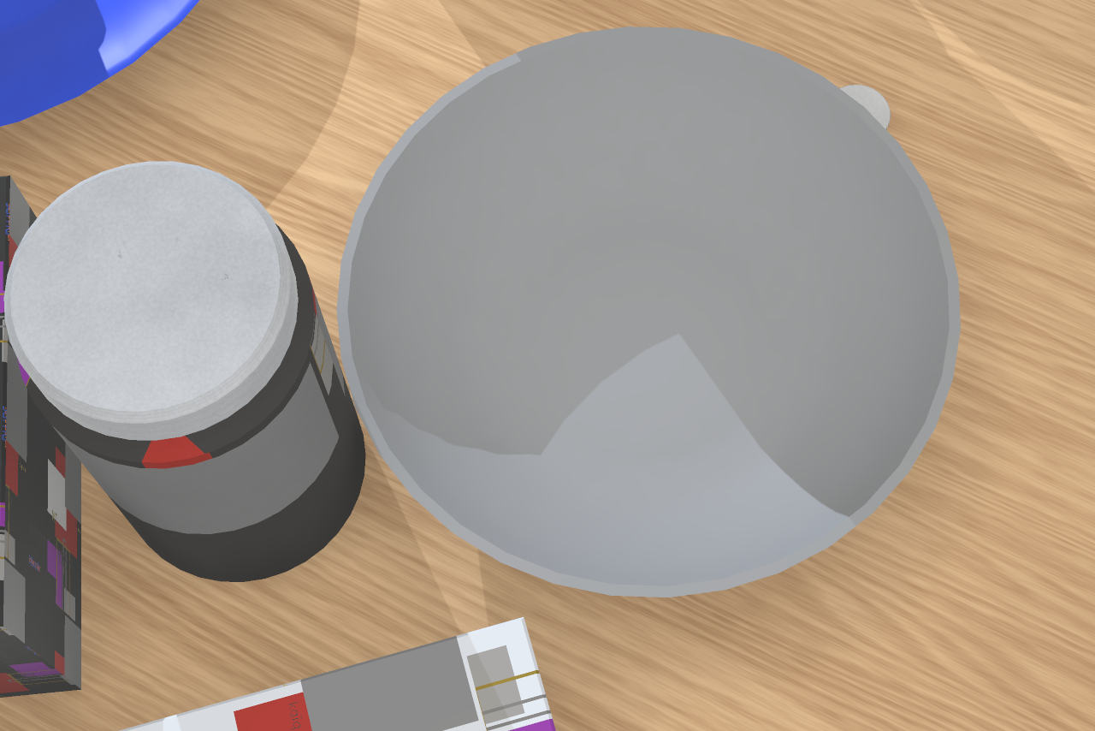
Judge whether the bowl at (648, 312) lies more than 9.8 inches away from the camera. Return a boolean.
True
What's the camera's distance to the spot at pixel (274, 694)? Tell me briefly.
18.3 inches, roughly.
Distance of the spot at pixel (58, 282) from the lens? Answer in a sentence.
The spot at pixel (58, 282) sits about 16.1 inches away.
